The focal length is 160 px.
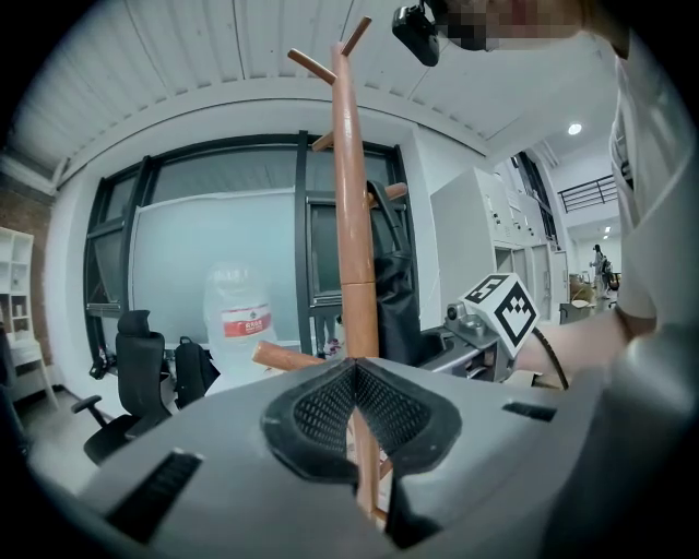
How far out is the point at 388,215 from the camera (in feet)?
0.52

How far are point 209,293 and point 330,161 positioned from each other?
1.54m

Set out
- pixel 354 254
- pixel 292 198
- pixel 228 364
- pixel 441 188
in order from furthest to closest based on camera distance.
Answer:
pixel 292 198
pixel 441 188
pixel 228 364
pixel 354 254

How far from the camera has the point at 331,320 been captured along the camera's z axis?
1.28 m

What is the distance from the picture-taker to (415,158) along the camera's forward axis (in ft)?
4.00

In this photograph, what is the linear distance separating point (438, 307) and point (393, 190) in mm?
1168

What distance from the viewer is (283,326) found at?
119.6 centimetres

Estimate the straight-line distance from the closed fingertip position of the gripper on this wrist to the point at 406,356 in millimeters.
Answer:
70

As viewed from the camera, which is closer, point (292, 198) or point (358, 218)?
point (358, 218)

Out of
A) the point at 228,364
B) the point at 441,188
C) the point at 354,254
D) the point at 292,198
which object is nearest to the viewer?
the point at 354,254

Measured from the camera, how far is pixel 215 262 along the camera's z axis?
1.07 meters

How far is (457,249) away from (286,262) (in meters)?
1.21

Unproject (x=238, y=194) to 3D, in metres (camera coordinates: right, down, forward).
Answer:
(-0.930, -0.687, 1.124)

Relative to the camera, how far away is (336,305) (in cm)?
122.1

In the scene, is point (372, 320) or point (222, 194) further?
point (222, 194)

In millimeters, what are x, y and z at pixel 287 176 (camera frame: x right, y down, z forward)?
(-558, -894, 1264)

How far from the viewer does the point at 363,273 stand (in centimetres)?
14.5

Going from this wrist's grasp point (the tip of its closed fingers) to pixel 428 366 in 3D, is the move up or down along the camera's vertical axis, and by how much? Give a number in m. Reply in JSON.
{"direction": "down", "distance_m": 0.031}

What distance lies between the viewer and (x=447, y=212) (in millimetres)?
1002

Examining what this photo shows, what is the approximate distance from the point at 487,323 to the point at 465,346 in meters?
0.03

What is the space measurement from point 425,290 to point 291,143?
1.81m

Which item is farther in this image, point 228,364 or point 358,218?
point 228,364

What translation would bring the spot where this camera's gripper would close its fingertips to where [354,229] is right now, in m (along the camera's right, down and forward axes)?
(-0.005, -0.097, 0.035)

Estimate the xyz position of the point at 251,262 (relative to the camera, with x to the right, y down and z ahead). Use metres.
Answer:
(-0.762, -0.118, 1.150)

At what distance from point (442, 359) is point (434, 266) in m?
1.18

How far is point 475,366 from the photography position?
0.14 meters

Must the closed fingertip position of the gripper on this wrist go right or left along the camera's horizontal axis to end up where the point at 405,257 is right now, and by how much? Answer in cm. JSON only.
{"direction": "right", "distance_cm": 4.4}
